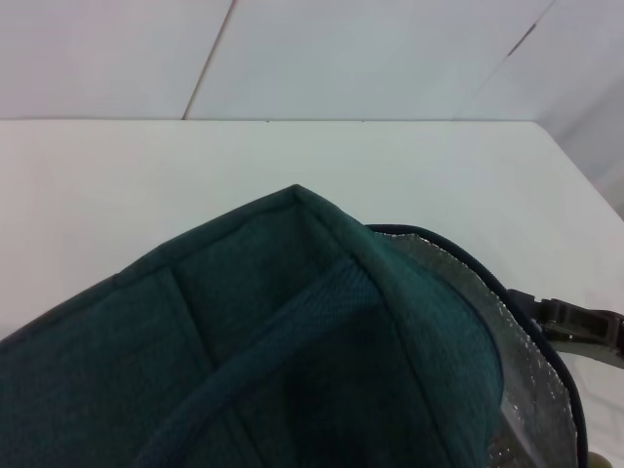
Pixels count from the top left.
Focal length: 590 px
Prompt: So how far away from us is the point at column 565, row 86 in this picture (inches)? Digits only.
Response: 32.7

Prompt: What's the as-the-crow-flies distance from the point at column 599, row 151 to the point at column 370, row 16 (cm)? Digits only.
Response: 81.5

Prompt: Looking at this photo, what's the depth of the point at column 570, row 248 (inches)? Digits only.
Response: 28.0

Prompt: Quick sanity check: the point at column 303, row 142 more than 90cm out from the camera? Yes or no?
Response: no

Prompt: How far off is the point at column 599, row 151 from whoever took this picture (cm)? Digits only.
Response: 115.4

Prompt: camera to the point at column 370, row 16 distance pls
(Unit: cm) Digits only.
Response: 51.8

